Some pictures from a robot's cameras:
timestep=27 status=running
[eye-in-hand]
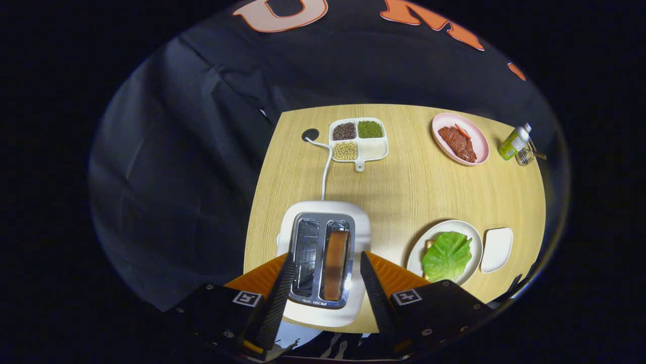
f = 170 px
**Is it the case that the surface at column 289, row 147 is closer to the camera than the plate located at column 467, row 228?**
No

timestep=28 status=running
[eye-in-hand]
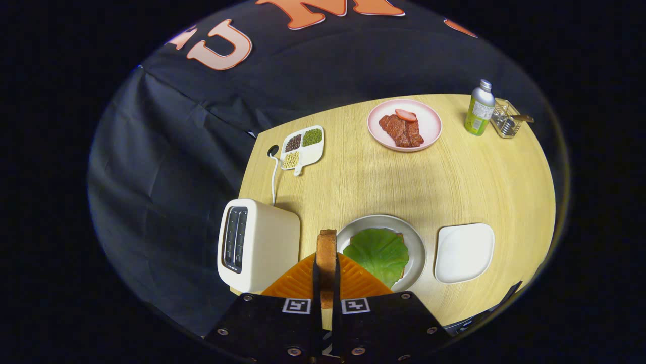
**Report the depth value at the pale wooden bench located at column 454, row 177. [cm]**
29.8 centimeters

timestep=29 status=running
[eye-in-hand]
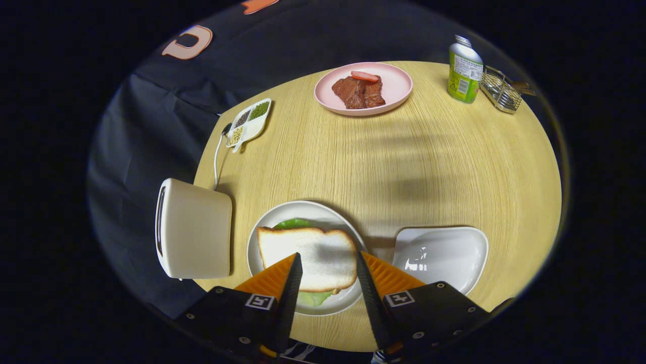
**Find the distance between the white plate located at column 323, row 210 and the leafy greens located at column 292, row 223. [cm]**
5.3 centimeters

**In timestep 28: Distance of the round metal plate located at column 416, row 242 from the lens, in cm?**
27.6 centimeters

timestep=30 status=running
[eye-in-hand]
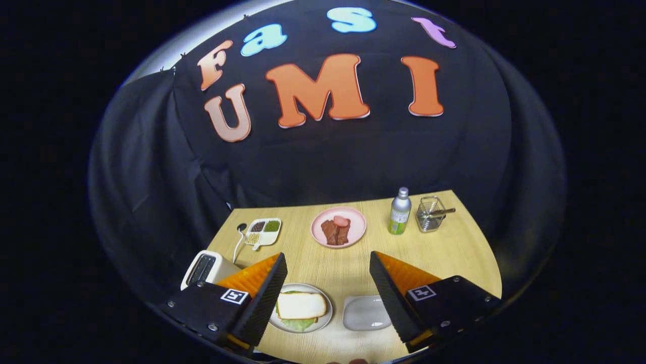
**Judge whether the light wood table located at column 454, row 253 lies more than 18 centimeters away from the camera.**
Yes

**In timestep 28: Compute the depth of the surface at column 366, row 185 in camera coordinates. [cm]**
39.0 centimeters

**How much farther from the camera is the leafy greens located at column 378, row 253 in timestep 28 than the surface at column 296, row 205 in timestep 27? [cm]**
5.7 centimeters

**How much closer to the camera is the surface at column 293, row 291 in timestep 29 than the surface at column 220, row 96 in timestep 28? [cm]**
53.4 centimeters

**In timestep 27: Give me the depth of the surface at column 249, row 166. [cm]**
90.2 centimeters

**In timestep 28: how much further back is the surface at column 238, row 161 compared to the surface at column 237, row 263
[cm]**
70.4 centimeters

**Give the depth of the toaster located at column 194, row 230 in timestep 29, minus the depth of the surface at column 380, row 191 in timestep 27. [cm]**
-16.3 centimeters

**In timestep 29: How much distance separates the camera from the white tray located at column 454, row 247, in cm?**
15.6 centimeters

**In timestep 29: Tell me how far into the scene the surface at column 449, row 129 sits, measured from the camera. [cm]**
20.5 centimeters

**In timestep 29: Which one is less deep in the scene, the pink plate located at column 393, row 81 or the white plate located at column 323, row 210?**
The white plate

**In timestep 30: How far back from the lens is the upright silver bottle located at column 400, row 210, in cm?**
46.3 centimeters

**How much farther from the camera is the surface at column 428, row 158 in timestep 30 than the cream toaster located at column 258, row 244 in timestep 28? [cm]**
36.3 centimeters

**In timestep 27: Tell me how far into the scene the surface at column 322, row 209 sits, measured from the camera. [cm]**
21.8 centimeters

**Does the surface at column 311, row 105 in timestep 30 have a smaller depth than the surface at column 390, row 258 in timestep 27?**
No

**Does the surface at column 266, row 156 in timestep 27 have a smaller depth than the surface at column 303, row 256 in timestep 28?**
No

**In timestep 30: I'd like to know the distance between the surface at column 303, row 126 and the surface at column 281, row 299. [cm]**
74.2 centimeters

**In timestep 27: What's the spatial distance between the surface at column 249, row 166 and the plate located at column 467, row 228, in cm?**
104.3 centimeters

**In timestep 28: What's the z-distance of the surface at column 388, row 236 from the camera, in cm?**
29.7 centimeters

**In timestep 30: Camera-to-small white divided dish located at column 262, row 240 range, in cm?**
60.6 centimeters

